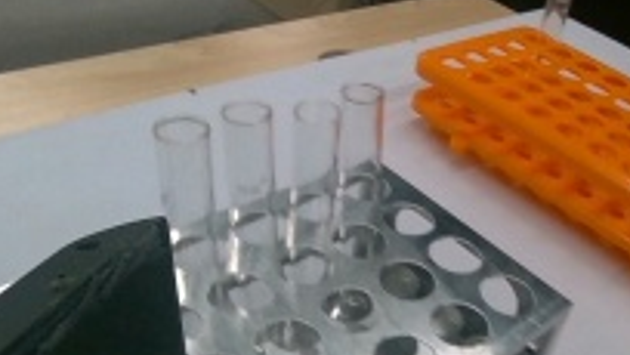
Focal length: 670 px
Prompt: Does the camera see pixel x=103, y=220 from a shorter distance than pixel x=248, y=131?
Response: nope

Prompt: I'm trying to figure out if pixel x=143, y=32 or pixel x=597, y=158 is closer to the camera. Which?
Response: pixel x=597, y=158

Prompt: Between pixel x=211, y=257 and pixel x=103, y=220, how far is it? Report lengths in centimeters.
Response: 14.2

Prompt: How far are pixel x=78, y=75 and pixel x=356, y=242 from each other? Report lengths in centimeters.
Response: 32.5

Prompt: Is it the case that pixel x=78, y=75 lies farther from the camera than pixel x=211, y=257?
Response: yep

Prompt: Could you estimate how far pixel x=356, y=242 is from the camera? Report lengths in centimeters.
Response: 22.8

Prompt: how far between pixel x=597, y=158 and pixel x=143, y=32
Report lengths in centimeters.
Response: 183.4

